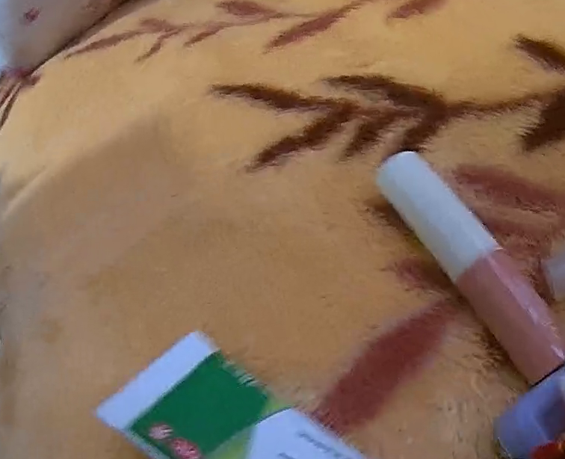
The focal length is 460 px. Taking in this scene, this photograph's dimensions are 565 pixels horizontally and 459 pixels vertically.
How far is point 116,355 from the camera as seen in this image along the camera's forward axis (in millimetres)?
137

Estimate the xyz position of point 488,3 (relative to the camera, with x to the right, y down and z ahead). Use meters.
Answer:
(0.089, -0.118, 0.191)

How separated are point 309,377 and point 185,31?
21.9 centimetres

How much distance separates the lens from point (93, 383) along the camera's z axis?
134mm

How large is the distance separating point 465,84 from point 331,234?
0.283 ft

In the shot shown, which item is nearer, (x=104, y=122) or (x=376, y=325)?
(x=376, y=325)

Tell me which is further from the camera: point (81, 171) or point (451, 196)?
point (81, 171)

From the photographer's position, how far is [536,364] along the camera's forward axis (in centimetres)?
10.2

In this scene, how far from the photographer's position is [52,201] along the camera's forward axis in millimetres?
199

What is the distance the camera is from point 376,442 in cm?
10.2

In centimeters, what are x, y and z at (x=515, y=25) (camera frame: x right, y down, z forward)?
(9.6, -10.1, 17.7)

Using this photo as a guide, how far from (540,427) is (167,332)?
0.355 feet

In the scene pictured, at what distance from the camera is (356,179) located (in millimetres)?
159

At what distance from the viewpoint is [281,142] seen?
17.5cm

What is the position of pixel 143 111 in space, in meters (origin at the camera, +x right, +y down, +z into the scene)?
(-0.068, -0.060, 0.214)

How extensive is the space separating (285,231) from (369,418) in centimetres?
6.5

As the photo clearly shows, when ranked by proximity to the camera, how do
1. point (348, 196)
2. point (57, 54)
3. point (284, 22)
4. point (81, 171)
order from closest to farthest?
point (348, 196) → point (81, 171) → point (284, 22) → point (57, 54)

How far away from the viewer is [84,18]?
306 mm

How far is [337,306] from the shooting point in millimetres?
128

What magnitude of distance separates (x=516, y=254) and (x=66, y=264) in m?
0.164

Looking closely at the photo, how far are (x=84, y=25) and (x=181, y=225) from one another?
0.254 metres

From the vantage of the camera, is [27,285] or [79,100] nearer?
[27,285]

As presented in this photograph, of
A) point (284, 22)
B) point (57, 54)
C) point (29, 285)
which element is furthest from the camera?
point (57, 54)
